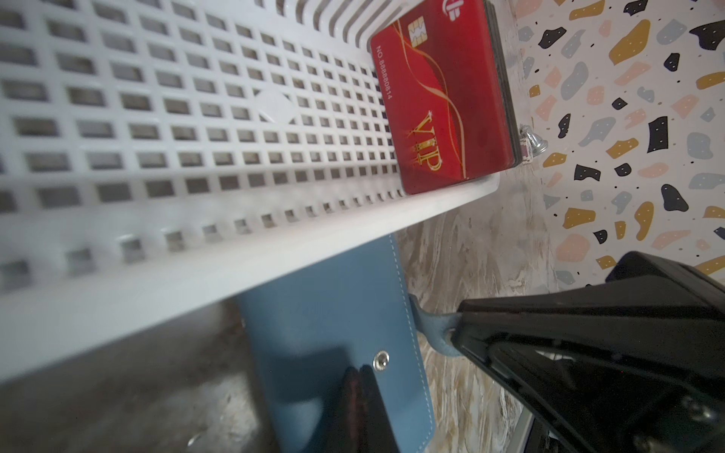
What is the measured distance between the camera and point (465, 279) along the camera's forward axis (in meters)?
0.210

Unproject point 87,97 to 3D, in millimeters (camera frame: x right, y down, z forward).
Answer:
(-68, -33, 64)

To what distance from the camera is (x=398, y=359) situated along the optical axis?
114mm

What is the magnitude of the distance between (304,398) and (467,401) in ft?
0.533

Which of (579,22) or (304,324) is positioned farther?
(579,22)

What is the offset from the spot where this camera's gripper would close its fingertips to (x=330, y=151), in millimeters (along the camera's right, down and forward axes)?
(-12, -89, 25)

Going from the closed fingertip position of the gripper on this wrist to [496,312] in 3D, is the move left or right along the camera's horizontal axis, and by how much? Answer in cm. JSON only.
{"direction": "right", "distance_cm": 5.6}

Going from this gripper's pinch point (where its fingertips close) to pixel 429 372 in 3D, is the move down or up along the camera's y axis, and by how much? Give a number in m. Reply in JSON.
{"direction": "down", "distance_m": 0.028}

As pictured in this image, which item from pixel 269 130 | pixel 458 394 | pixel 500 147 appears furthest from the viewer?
pixel 458 394

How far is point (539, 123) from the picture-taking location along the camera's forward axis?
1.813 ft

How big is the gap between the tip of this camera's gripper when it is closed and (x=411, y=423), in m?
0.044

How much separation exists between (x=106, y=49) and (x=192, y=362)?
0.083 m

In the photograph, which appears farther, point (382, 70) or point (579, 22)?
point (579, 22)

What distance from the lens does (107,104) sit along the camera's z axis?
0.065 m

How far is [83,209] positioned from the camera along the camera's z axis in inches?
2.44

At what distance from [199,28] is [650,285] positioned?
0.184 meters

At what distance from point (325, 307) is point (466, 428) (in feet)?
0.566

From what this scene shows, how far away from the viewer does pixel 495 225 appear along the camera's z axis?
279 mm

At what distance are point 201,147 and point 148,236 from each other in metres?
0.029

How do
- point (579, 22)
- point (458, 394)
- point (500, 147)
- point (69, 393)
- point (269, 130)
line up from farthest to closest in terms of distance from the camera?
1. point (579, 22)
2. point (458, 394)
3. point (500, 147)
4. point (269, 130)
5. point (69, 393)

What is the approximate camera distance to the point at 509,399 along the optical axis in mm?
254

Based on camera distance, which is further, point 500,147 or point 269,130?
point 500,147

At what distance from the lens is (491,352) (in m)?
0.100

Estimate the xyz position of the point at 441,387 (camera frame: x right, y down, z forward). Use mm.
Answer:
(56, 93, 169)

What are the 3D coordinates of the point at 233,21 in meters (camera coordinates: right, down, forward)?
(-0.045, -0.073, 0.091)

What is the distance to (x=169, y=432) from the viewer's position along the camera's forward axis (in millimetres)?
69

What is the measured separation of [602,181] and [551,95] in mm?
192
